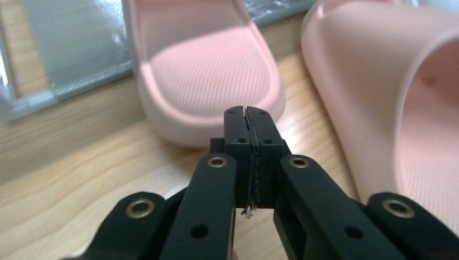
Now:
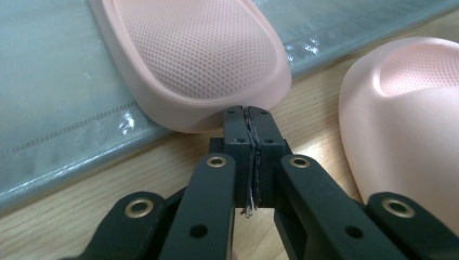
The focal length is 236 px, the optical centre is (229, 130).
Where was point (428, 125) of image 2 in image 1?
[344, 23]
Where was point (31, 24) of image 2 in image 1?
out of view
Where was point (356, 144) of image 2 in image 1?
[310, 52]
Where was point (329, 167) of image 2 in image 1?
[295, 73]
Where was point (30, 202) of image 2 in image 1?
[101, 90]
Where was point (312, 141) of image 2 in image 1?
[284, 59]
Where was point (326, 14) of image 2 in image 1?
out of view
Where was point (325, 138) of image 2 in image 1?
[293, 58]
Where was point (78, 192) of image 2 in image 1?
[130, 85]
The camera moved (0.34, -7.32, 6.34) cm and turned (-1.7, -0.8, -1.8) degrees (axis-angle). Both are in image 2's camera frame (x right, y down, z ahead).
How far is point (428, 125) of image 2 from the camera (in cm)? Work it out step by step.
In image 1: (344, 23)
Lens distortion: small
Corrected for the turn = (344, 23) rotated by (1.7, 0.8, 1.8) degrees = (353, 17)
Disparity in y = 17 - 125 = -108 px
Pixels from centre = 17 - 130 = -113 px
Depth = (focal length · move down - pixels from centre · move ahead) / disparity = (236 · (-7.32) - (-113) · 6.34) / (-108) = (-1727.52 - (-716.42)) / (-108) = -1011.1 / (-108) = 9.4 cm
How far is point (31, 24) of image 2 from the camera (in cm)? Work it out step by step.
In image 1: out of view, so can't triangulate
Estimated depth ≈ 16.4 cm
